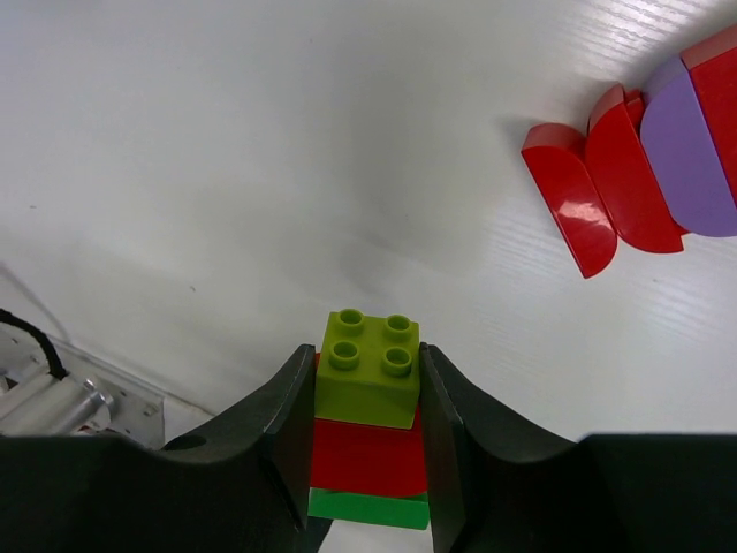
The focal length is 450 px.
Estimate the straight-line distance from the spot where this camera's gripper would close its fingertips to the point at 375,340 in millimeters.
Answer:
4

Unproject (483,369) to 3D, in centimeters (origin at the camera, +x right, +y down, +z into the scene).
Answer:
(6.5, 5.3, 27.6)

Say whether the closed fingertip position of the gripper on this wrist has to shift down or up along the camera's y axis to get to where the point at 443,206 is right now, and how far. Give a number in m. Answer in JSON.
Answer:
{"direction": "up", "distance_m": 0.060}

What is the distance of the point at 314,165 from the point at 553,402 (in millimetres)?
197

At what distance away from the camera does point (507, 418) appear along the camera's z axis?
8.1cm

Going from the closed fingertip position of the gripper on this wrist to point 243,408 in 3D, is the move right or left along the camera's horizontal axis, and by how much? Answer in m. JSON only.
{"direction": "left", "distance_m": 0.023}

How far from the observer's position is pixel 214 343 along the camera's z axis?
0.346m

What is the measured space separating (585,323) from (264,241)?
189 millimetres

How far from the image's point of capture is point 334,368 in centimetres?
14.0

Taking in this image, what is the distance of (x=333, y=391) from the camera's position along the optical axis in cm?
13.8

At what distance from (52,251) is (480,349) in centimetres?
33.1

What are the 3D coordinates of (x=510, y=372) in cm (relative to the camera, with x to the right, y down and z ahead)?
(8.0, 5.4, 27.1)

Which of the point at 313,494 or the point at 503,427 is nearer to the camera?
the point at 503,427

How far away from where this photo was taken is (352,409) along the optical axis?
0.142m

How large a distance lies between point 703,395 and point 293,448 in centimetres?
24.3

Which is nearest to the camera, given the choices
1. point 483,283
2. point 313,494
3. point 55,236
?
point 313,494

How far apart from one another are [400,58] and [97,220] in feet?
0.799

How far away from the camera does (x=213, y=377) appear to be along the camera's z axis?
14.56 inches

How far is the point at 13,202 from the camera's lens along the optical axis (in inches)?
13.11

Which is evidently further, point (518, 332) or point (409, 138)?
point (518, 332)

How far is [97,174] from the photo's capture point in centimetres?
29.2

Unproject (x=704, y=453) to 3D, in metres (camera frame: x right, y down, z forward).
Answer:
(0.024, 0.013, 0.033)

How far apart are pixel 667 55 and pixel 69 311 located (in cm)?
44.6

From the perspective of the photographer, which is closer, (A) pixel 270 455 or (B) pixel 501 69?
(A) pixel 270 455

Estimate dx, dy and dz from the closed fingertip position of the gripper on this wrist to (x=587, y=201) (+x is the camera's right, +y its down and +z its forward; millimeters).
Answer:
(85, -53, 27)

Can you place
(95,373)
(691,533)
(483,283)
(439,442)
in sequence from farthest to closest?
(95,373) > (483,283) > (439,442) > (691,533)

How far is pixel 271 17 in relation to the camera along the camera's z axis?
207 mm
